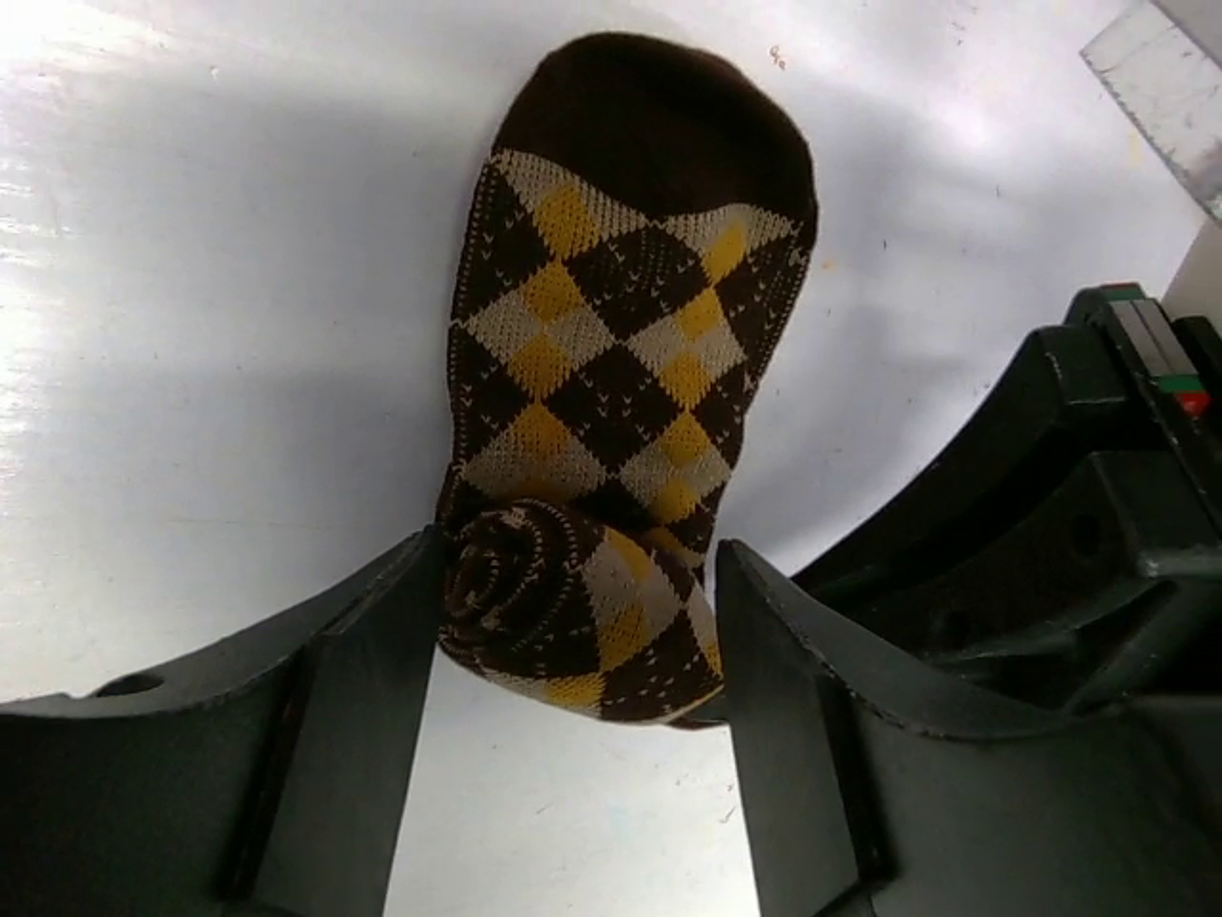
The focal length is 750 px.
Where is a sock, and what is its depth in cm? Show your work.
Location: (642, 220)
Opposite edges: (543, 700), (680, 46)
Size in pixels = √((680 - 543)² + (700 - 46)²) = 668 px
Physical size ≈ 14.2 cm
Depth = focal length · physical size / size in pixels = 750 · 14.2 / 668 = 15.9 cm
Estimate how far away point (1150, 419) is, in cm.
11.8
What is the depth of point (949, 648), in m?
0.138
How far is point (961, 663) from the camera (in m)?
0.146
